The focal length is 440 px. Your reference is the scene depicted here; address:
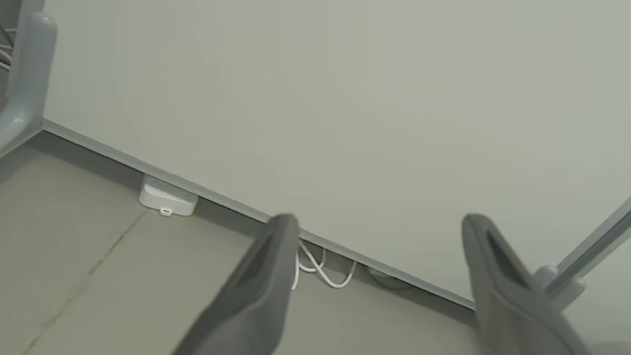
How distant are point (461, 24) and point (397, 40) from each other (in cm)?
9.4

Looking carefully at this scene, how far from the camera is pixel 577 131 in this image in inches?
26.44

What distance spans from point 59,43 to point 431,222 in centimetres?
65.3

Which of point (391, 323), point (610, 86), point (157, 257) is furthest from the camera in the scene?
point (391, 323)

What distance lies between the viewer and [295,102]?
2.338ft

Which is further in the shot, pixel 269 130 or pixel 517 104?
pixel 269 130

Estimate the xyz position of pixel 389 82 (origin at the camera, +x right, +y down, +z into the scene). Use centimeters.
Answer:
(11.5, -14.7, 67.4)

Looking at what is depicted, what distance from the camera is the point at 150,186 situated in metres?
0.836

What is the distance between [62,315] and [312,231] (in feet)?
1.297

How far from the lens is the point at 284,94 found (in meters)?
0.707

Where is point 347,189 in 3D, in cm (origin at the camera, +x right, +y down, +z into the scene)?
(5.8, 2.1, 78.4)

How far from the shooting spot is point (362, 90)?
2.257 ft

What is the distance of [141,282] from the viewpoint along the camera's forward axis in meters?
0.711

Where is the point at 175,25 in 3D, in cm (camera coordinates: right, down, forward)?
(-19.5, -21.6, 67.6)

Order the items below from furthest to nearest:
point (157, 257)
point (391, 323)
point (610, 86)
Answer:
point (391, 323), point (157, 257), point (610, 86)

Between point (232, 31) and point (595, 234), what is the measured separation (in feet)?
2.427

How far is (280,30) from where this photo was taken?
658 millimetres

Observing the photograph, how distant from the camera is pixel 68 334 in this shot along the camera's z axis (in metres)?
0.607

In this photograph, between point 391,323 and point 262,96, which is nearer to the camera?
point 262,96

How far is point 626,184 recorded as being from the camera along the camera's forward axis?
27.93 inches

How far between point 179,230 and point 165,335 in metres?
0.216

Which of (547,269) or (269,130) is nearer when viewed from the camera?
(269,130)

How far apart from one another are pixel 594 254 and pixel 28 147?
3.468 feet
